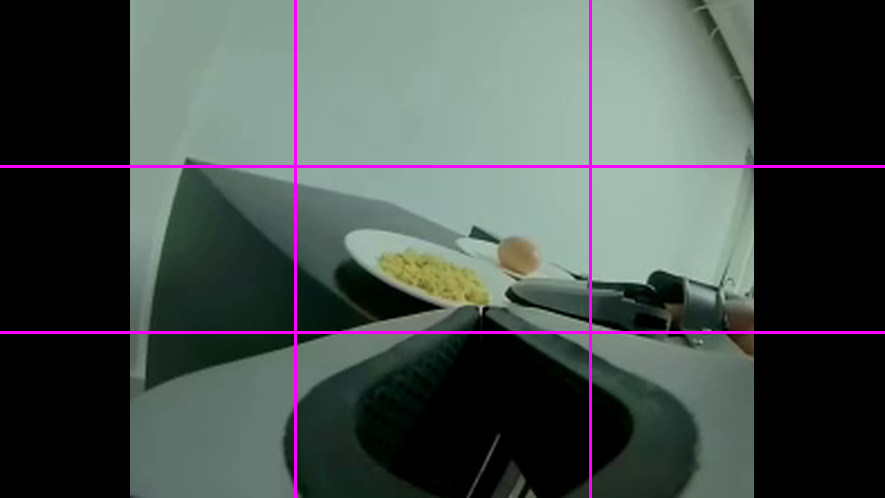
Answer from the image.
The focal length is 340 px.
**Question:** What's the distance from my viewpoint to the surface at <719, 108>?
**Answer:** 1.81 m

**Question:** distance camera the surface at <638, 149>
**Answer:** 1.41 m

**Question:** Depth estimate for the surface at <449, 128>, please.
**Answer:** 0.92 m

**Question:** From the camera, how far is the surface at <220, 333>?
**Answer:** 0.28 m

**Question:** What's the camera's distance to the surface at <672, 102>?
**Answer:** 1.46 m

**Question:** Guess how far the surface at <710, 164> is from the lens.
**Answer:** 1.94 m

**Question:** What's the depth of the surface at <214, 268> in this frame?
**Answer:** 0.29 m

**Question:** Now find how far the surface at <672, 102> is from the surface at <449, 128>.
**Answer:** 1.39 m

